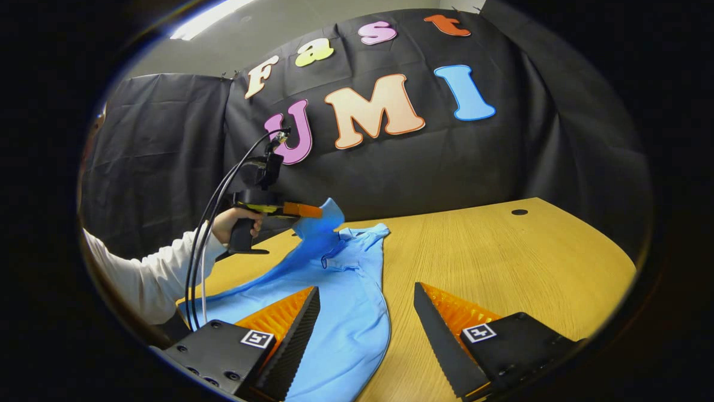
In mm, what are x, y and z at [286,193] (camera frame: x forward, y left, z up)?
(881, 338, 40)

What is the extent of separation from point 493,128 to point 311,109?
754mm

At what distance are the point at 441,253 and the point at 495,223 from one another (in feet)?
0.721

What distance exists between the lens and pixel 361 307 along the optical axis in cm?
25.0

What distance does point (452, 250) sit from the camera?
0.364 metres

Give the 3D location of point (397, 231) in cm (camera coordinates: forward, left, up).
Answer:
(56.3, -12.3, -10.5)

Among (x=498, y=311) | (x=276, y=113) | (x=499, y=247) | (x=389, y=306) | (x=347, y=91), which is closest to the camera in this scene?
(x=498, y=311)

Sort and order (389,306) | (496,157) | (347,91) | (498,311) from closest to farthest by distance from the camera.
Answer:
(498,311), (389,306), (496,157), (347,91)

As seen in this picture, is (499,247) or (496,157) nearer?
(499,247)

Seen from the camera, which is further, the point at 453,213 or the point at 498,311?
the point at 453,213

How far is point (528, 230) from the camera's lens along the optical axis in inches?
12.64

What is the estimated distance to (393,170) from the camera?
0.695 m

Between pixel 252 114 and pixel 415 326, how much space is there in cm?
120.9

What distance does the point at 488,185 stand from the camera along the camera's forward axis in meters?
0.574

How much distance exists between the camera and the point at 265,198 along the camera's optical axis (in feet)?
0.943

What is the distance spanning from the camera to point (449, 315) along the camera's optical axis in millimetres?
83

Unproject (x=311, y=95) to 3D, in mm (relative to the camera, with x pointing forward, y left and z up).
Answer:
(746, 216, 555)

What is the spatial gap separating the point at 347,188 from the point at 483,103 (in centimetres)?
67.3

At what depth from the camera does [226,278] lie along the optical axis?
407mm

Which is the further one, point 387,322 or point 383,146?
point 383,146

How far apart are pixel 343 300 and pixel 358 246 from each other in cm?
22.1

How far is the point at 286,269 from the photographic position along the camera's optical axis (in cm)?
41.0

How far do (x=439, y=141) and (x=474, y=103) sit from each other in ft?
0.780
